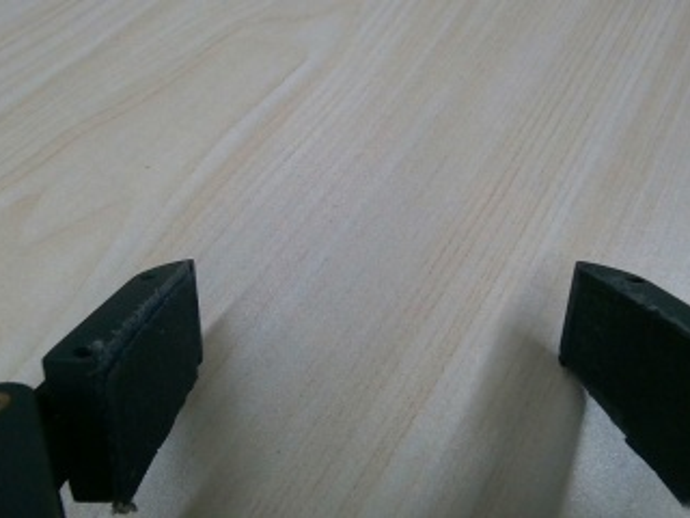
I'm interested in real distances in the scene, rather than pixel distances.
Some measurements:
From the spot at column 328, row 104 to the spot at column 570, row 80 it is 76 mm.
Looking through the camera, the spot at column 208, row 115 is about 137 mm away.
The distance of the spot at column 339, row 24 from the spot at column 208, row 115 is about 57 mm.
